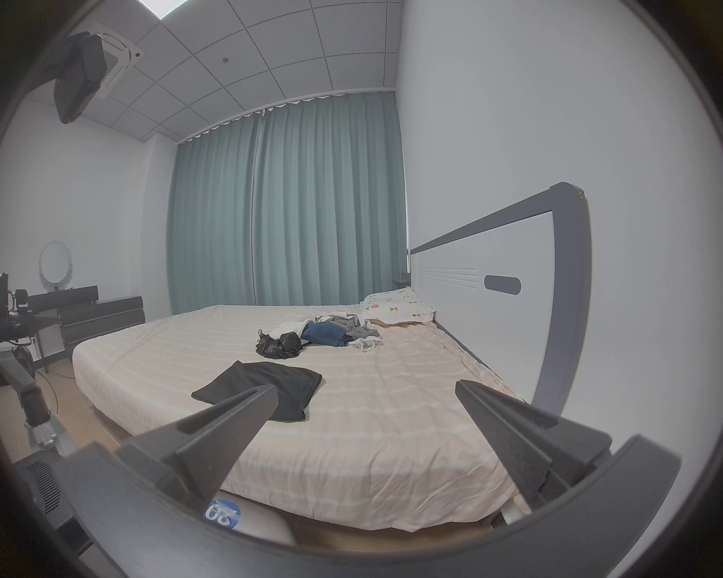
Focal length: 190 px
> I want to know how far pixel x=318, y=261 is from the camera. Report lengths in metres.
2.002
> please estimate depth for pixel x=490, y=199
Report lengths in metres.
0.452
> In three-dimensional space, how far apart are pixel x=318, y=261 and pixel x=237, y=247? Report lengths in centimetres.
101.7
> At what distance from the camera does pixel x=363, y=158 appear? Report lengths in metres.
1.857
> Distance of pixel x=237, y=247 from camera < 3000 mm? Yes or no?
yes
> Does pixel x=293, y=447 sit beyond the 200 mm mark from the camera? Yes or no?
yes
